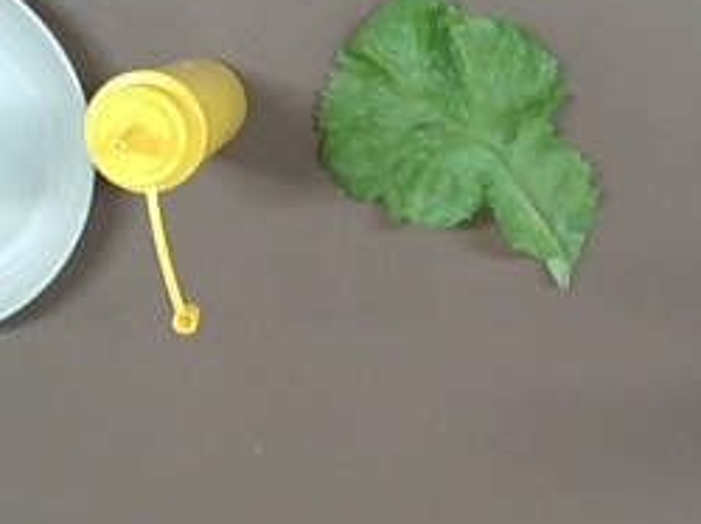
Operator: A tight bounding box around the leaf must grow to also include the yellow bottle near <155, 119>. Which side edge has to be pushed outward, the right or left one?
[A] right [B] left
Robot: [B]
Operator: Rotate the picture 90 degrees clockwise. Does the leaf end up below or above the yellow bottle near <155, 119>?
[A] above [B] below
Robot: [B]
